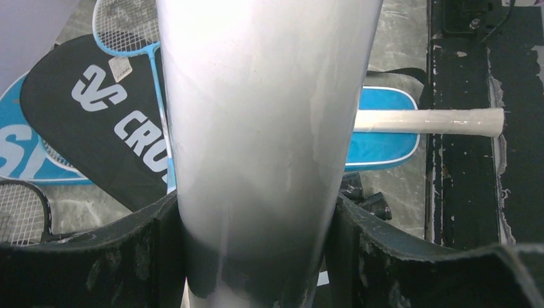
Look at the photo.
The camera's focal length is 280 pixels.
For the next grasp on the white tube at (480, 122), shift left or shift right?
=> Right.
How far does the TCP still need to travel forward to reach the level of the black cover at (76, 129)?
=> 21.2cm.
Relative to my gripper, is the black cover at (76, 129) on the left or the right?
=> Left.
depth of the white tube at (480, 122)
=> 27.8cm.
